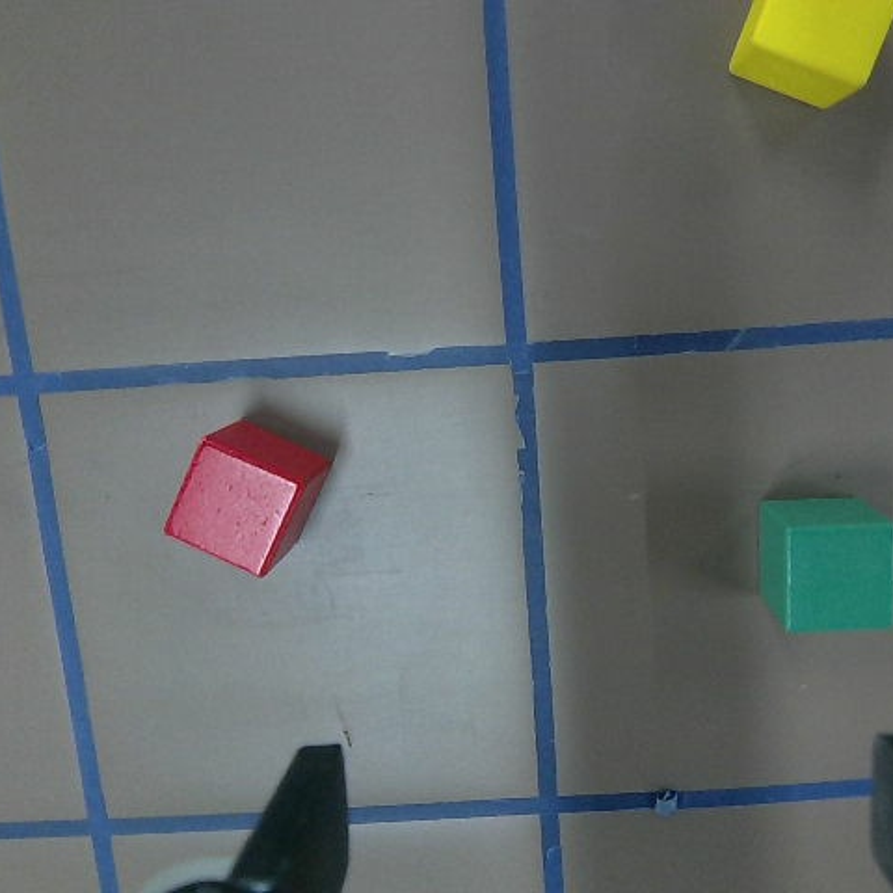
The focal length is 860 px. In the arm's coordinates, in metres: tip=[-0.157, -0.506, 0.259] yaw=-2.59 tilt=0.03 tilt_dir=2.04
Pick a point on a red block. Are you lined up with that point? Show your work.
Red block: pixel (248, 493)
Going straight down, the gripper lands at: (565, 491)
Gap right in the image ≈ -0.138 m
Gap up in the image ≈ 0.011 m
Image right, in the arm's axes = (cos(yaw), sin(yaw)) = (cos(-2.59), sin(-2.59)) = (-0.852, -0.524)
Image up, in the arm's axes = (-sin(yaw), cos(yaw)) = (0.524, -0.852)
Move = gap right * image right + gap up * image up = -0.138 * (-0.852, -0.524) + 0.011 * (0.524, -0.852) = (0.123, 0.063) m
Goal = tip + move = (-0.157, -0.506) + (0.123, 0.063) = (-0.034, -0.443) m
Distance to move = sqrt(0.123^2 + 0.063^2) = 0.138 m
Lined up (within 0.02 m)? 0.138 >= 0.02, so no
